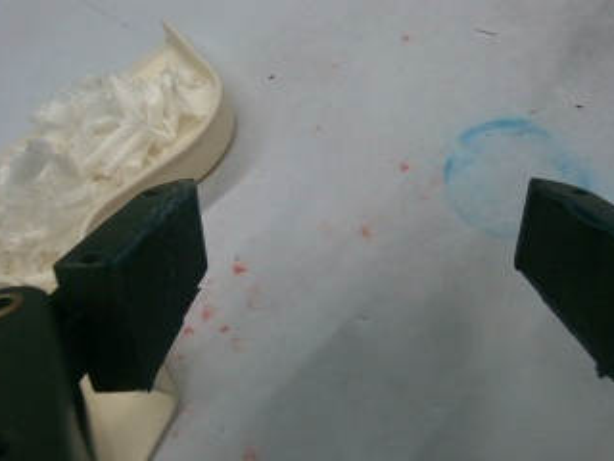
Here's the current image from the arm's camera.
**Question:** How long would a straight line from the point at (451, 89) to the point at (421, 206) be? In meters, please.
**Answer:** 0.056m

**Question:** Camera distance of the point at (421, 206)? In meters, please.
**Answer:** 0.139m

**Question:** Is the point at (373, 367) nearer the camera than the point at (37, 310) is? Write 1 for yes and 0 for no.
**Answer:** 0

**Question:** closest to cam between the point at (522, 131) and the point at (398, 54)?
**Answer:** the point at (522, 131)

